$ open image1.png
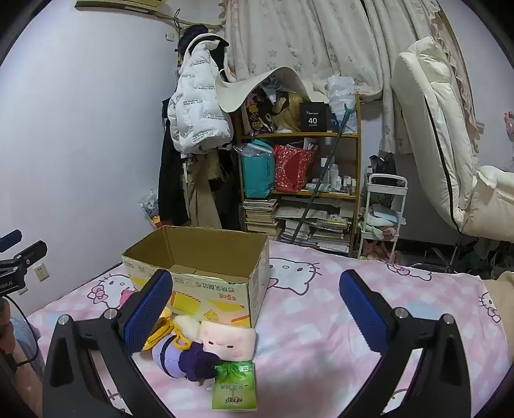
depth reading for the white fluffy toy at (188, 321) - 262 millimeters
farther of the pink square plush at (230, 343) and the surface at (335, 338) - The surface at (335, 338)
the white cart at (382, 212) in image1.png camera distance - 851 millimeters
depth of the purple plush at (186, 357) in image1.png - 186 millimeters
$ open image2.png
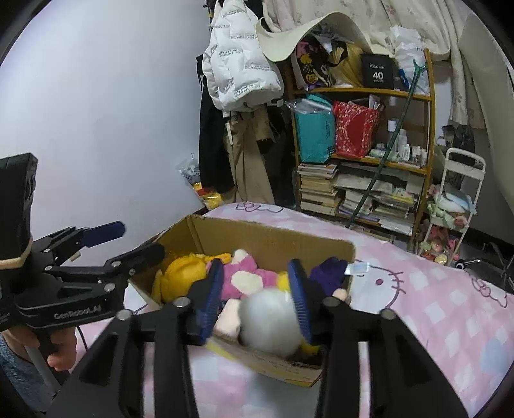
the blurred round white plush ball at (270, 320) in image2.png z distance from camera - 126 millimeters
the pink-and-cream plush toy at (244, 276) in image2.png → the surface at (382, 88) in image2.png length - 862 millimeters
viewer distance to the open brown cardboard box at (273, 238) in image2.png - 245 millimeters
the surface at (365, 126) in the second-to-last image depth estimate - 1004 millimeters
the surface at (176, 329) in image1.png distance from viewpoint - 232 millimeters
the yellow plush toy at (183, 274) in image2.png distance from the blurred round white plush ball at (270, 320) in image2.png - 157 millimeters
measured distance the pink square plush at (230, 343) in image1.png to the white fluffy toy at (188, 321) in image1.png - 85 millimeters
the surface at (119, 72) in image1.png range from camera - 813 millimeters
